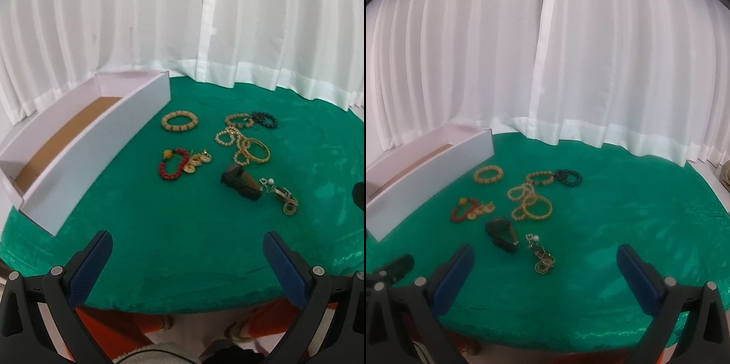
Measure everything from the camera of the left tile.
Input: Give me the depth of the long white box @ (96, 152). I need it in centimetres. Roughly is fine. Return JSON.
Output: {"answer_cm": 31}
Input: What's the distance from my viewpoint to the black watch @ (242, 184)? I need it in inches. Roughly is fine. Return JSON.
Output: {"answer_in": 11}
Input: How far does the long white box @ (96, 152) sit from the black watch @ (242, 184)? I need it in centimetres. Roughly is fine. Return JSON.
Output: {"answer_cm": 27}
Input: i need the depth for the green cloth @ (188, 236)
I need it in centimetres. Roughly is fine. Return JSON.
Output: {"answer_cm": 25}
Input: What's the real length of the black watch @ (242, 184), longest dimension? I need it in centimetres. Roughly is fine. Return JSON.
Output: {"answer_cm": 7}
